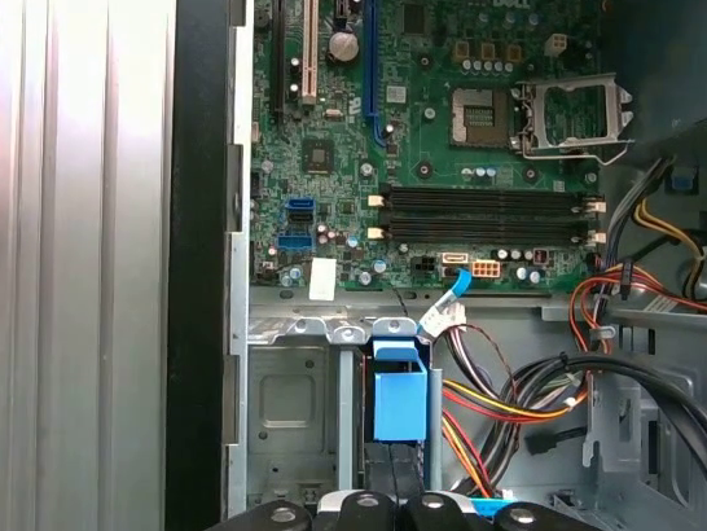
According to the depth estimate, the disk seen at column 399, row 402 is 20.0 cm from the camera.
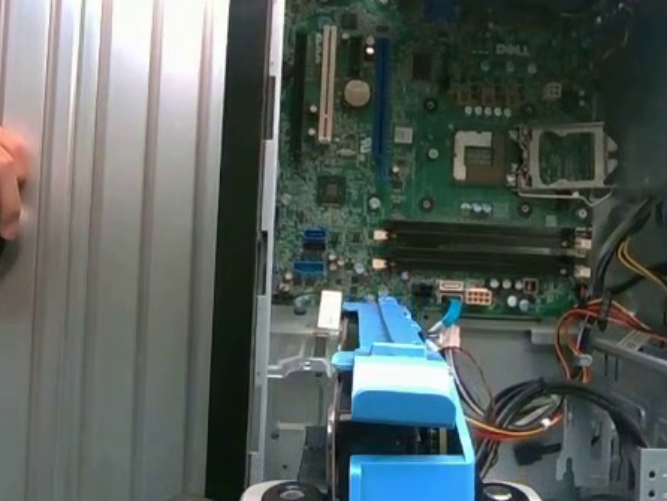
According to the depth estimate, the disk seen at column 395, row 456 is 11.2 cm from the camera.
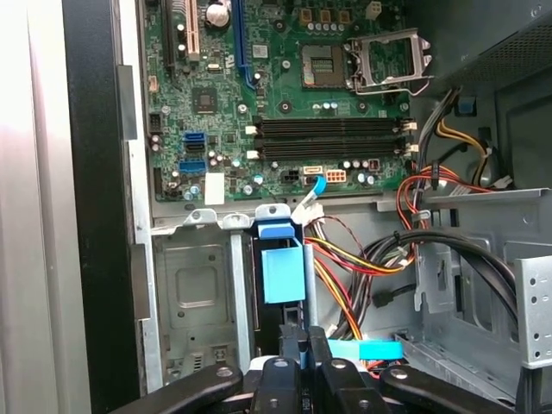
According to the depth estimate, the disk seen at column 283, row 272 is 16.5 cm from the camera.
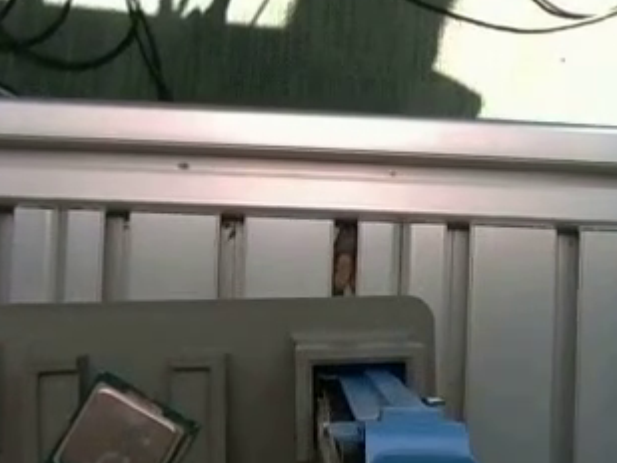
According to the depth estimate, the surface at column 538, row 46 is 115.0 cm from the camera.
